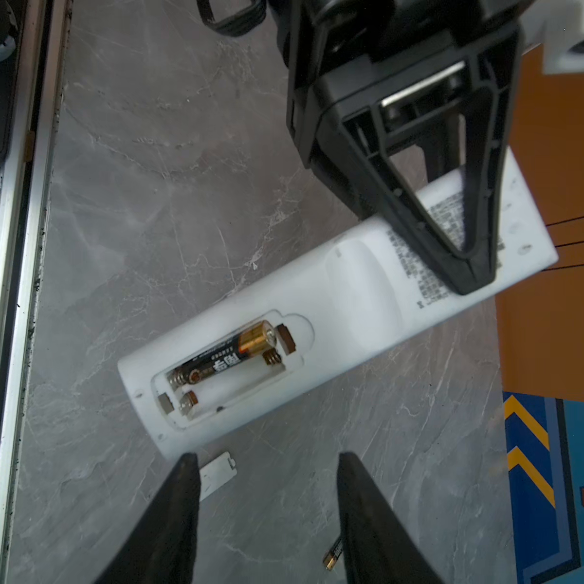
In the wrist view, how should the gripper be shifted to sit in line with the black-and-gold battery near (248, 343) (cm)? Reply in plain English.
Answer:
0.9 centimeters to the left and 0.9 centimeters up, roughly.
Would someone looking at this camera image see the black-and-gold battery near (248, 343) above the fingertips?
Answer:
Yes.
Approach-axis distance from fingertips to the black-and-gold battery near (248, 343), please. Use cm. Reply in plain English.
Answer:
The black-and-gold battery near (248, 343) is 4.4 centimeters ahead.
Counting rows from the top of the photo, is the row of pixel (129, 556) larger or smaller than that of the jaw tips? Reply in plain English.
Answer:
The row number is larger for pixel (129, 556).
